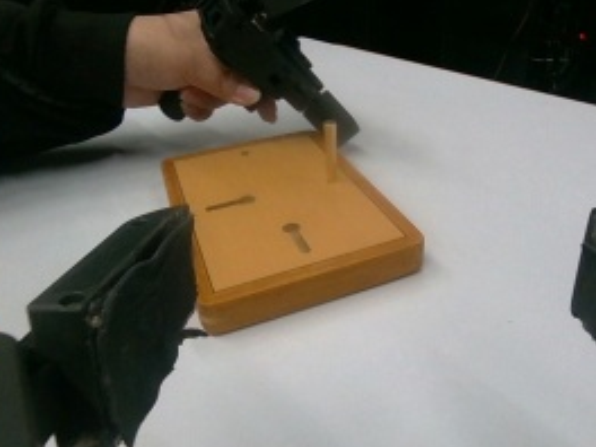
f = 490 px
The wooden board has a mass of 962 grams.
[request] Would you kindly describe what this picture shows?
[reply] A wooden board with a peg standing in it rests on a white table, with dark gripper jaws in the foreground and a person's hand holding a black device behind it.
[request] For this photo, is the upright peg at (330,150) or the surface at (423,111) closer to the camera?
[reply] The upright peg at (330,150) is closest.
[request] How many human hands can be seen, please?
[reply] One hand
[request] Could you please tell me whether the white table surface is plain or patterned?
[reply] Plain
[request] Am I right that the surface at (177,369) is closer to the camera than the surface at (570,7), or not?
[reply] Yes.
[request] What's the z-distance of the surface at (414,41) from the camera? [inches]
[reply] Close to 65.0in.
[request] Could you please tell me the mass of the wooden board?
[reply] 962 grams
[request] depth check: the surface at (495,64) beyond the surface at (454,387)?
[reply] Yes.
